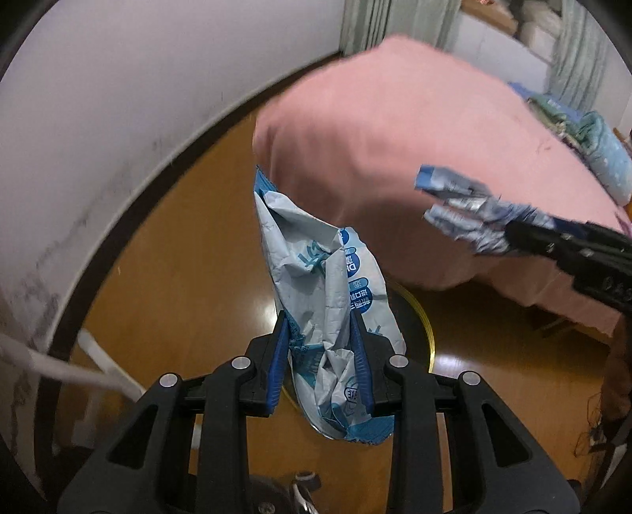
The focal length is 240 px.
* **sensor-to-surface at [438, 392] distance:** 6 cm
* **depth to the surface at [125, 313]:** 53 cm
* **nearer the camera, the surface at [478, 121] or the surface at [134, 333]:** the surface at [478, 121]
* **real distance the surface at [125, 313] to the surface at [291, 408]:** 53 cm
